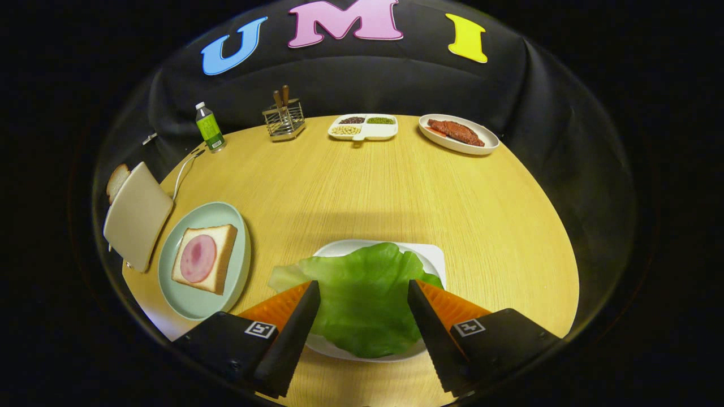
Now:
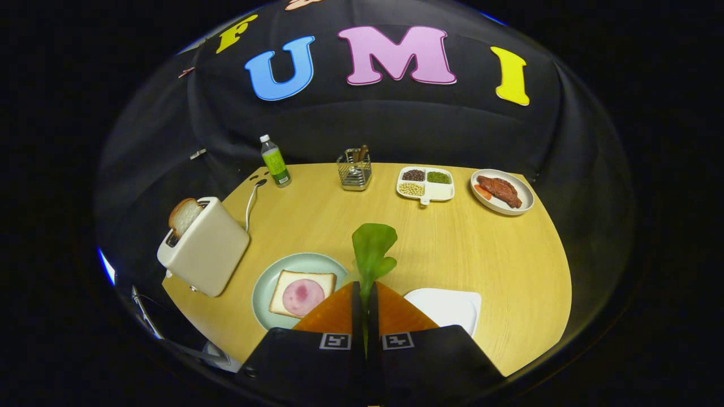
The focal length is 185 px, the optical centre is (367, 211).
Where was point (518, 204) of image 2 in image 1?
[480, 144]
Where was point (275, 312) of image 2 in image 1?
[175, 279]
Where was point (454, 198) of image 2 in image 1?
[397, 137]
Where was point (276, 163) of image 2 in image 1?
[208, 127]
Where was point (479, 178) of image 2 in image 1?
[430, 122]
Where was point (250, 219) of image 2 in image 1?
[179, 187]
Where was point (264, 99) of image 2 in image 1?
[210, 74]
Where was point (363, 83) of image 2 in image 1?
[304, 45]
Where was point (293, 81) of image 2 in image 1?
[238, 54]
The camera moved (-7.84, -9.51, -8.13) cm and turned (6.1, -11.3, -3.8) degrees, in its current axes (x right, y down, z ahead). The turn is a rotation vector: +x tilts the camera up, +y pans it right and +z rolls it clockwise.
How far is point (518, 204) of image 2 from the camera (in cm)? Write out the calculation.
Same point in image 1: (480, 144)
Lens distortion: too large to triangulate
Estimated depth ~ 36.5 cm
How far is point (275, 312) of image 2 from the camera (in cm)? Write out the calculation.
Same point in image 1: (175, 279)
Lens distortion: too large to triangulate
Estimated depth ~ 24.1 cm
